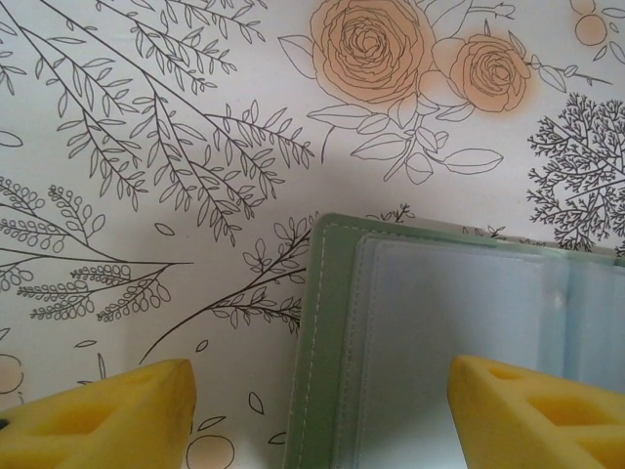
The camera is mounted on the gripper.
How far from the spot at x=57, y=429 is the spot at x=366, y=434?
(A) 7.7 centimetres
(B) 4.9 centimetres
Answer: (A)
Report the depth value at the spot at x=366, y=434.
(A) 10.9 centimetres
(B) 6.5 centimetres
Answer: (A)
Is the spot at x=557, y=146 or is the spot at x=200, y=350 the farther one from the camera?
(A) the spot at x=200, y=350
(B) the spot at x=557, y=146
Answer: (B)
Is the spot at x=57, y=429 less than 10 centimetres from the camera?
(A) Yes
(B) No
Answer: (A)
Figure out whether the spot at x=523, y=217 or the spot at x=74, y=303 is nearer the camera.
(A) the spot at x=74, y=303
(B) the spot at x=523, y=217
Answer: (A)
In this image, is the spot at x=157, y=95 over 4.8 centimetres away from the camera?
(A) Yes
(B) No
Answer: (A)
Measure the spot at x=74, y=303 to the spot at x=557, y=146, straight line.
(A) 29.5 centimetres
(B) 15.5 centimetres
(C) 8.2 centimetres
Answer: (B)
